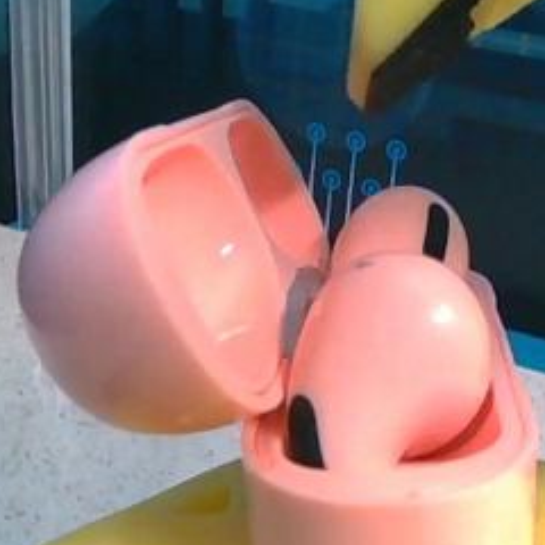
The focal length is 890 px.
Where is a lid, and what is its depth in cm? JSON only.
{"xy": [166, 253], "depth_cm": 5.6}
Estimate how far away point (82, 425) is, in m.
0.561
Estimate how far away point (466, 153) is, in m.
0.717
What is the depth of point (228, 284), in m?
0.068
